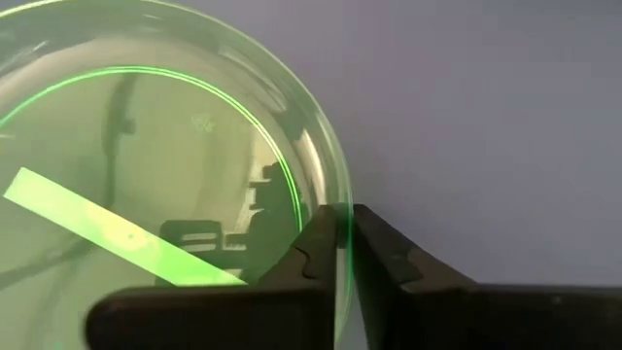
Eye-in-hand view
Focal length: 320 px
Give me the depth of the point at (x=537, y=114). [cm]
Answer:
It's roughly 10.6 cm from the lens.
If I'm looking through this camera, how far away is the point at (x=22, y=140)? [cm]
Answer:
That's 13.0 cm.
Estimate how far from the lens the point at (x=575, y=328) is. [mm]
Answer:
35 mm, roughly.
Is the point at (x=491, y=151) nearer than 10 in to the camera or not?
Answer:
yes
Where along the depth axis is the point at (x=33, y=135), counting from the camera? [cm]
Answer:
Roughly 12.9 cm.
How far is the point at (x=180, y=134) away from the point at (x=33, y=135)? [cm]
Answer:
Straight line: 6.4 cm.
